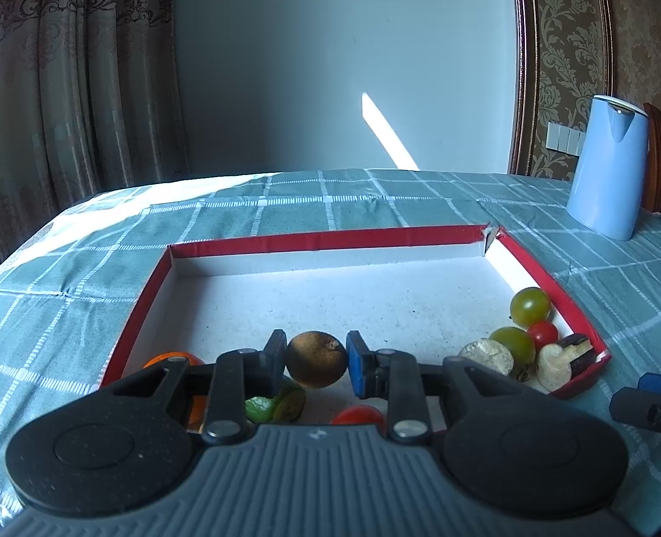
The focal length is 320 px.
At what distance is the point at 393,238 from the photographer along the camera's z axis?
28.7 centimetres

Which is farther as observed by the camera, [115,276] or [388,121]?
[388,121]

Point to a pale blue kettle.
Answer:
[607, 168]

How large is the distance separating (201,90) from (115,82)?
15.26 inches

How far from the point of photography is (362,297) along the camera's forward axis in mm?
253

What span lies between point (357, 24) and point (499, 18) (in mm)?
488

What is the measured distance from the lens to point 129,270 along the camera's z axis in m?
0.285

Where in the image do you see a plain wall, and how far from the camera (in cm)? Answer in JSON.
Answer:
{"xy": [326, 74], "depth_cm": 92.8}

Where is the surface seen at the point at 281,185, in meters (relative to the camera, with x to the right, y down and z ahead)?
(-0.079, -0.135, 0.501)

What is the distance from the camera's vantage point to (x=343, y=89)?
946mm

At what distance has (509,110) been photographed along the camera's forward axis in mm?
818

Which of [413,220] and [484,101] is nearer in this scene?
[413,220]

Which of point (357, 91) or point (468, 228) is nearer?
point (468, 228)

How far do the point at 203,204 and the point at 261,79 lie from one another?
79.1cm

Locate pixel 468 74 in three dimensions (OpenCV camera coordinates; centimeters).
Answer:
(45.9, -62.6, 82.6)

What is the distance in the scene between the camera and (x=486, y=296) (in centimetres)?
25.5

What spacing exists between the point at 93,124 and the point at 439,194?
936 mm

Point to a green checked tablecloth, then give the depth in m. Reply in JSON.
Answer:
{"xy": [283, 203], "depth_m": 0.429}

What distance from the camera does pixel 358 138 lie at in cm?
103.0

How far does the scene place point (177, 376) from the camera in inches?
3.15
